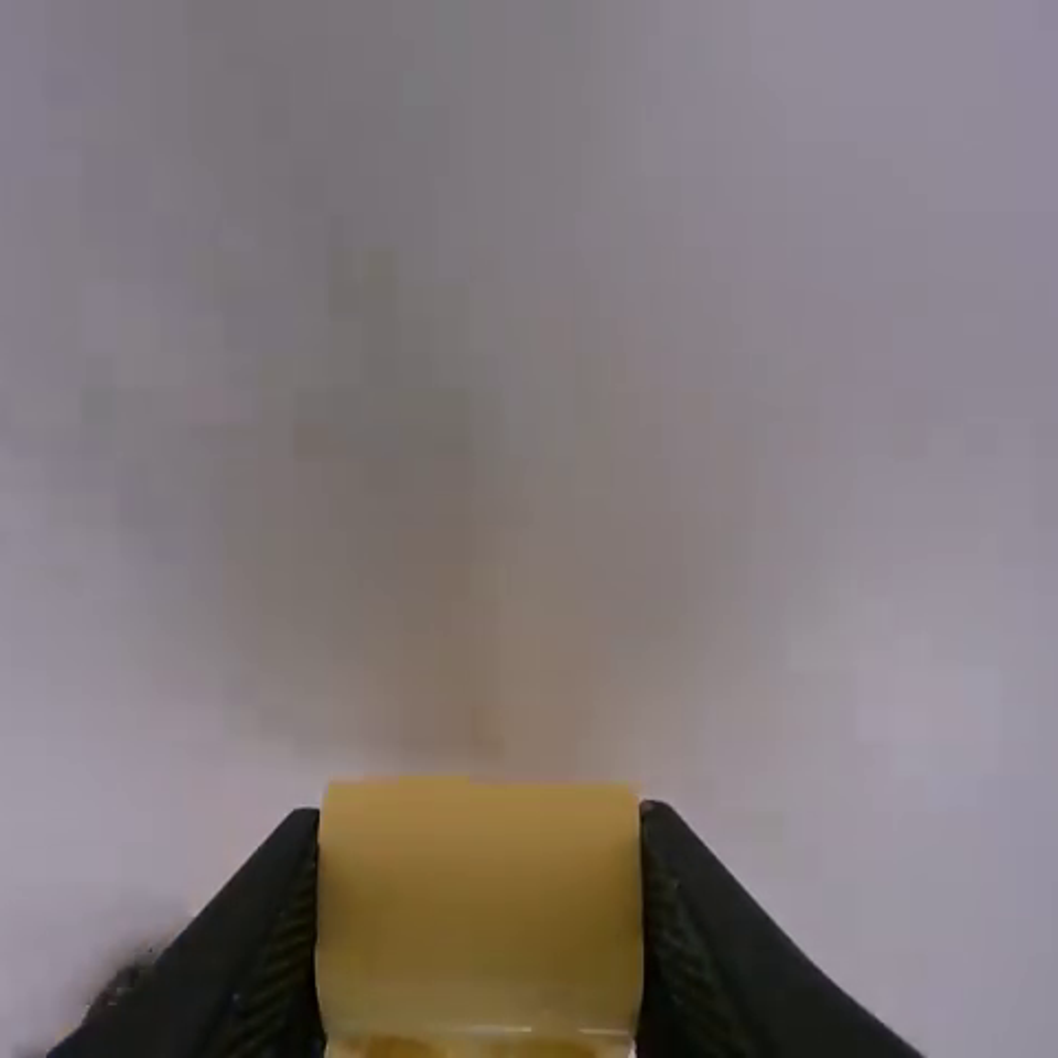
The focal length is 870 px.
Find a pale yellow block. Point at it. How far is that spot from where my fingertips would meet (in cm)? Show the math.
Where the fingertips would meet: at (478, 856), depth ≈ 9.5 cm
Pale yellow block: at (477, 902), depth ≈ 8.2 cm
Forward = object depth − fingertip depth = 8.2 − 9.5 = -1.3 cm
Right of the fingertips ≈ 0.0 cm
Down from the fingertips ≈ 0.0 cm
Total distance = √(forward² + right² + down²) = √((-1.3)² + 0.0² + 0.0²) = 1.3 cm
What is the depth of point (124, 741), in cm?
13.1
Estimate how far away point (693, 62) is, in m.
0.084
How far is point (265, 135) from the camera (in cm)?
8.8
